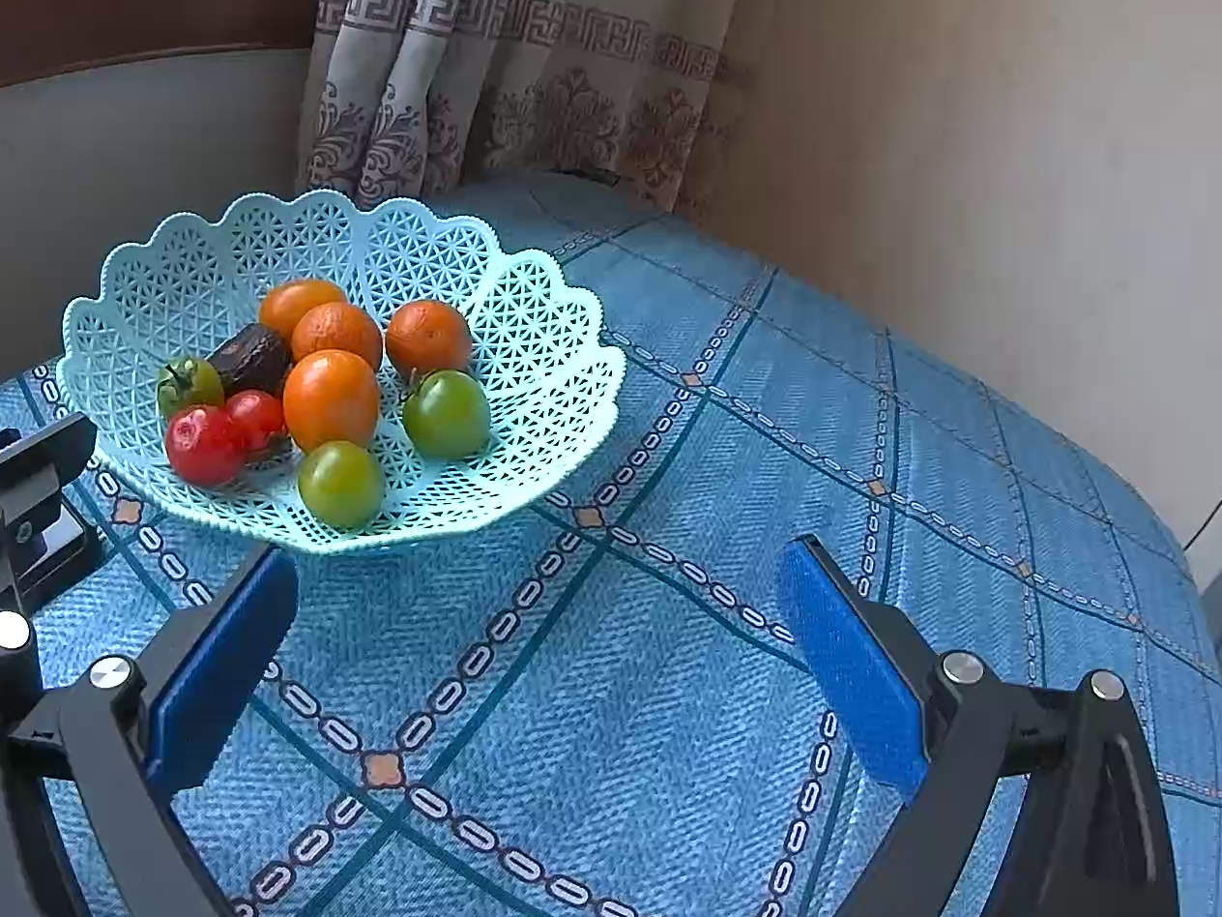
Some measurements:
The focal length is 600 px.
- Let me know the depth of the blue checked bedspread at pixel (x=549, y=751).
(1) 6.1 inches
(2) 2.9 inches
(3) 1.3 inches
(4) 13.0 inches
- 1
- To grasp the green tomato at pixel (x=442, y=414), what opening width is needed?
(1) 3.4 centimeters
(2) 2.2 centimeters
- 1
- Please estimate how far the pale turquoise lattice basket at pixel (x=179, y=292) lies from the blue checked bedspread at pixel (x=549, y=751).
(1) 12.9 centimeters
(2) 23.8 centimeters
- 2
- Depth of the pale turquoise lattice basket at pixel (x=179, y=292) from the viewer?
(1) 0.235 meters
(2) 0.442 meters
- 1
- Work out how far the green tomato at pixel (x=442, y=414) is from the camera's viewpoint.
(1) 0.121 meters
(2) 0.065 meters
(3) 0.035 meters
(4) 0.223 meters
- 4
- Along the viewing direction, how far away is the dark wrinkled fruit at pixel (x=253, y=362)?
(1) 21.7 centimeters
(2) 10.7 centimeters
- 1
